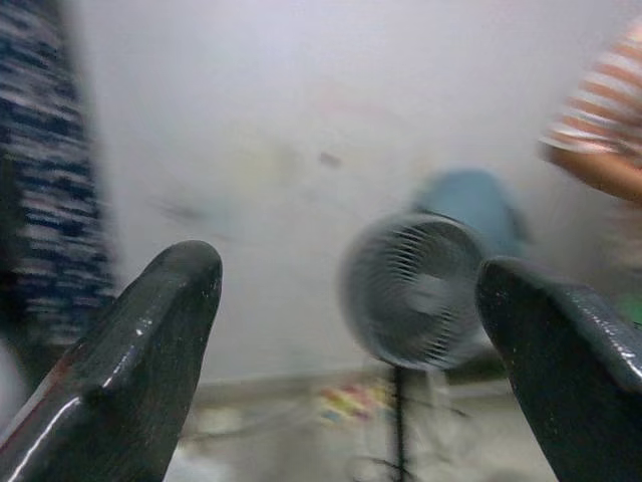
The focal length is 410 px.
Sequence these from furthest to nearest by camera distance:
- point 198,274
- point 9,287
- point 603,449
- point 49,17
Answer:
point 49,17
point 9,287
point 198,274
point 603,449

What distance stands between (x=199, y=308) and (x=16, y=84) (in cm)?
105.0

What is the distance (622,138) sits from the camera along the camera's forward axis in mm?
875

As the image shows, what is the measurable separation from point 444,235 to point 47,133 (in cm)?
88.5

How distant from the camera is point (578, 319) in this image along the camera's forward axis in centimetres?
6.7

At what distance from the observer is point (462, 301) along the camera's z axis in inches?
26.85

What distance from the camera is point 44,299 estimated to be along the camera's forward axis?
0.827m

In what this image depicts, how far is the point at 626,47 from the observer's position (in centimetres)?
86.7

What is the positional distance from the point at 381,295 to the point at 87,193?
2.647ft

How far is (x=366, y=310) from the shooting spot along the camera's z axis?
2.138ft

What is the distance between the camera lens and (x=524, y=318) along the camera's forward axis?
0.082 meters

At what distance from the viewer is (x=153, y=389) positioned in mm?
63

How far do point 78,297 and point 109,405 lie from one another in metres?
1.077

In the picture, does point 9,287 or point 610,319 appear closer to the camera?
point 610,319

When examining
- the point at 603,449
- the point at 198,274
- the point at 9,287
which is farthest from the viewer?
the point at 9,287

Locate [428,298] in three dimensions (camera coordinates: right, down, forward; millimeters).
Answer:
(167, 94, 659)

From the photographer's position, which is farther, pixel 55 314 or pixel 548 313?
pixel 55 314

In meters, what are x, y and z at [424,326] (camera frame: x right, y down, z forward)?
(0.164, 0.143, 0.672)

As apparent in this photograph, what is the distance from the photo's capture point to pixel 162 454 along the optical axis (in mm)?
70

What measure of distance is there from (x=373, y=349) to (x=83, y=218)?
0.786 meters

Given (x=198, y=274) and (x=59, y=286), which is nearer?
(x=198, y=274)

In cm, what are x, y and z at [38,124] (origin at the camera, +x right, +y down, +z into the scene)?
(-62.7, -25.4, 88.5)

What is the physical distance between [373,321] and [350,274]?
0.087m
